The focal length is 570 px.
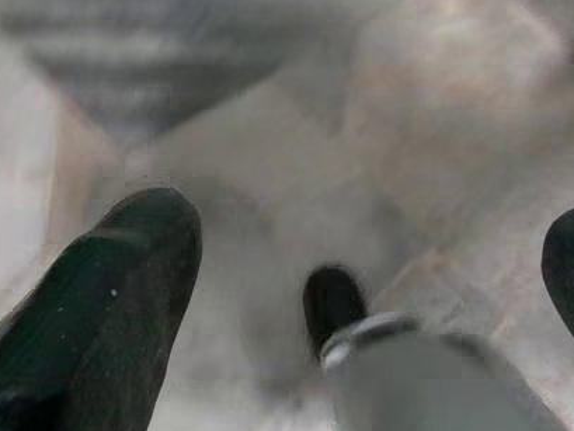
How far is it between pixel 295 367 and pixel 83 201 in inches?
12.21

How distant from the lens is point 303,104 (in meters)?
0.674

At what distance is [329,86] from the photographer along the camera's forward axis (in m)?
0.673

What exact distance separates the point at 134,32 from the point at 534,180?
51.5 cm

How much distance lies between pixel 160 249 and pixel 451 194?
0.615m

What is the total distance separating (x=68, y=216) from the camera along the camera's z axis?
685 millimetres

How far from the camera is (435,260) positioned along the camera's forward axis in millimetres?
654

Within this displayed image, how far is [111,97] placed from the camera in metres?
0.693

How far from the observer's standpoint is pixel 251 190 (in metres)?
0.672

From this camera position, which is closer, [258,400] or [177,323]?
[177,323]

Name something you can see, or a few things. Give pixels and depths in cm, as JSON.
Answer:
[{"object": "floor", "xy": [298, 107], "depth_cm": 67.5}]

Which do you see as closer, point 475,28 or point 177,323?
point 177,323

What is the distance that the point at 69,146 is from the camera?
690 millimetres

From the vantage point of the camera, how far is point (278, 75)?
0.678m

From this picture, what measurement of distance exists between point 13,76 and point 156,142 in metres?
0.202

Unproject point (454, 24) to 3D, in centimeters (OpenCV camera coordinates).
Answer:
(20.4, -23.3, 67.1)

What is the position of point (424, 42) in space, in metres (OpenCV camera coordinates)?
(0.167, -0.210, 0.671)
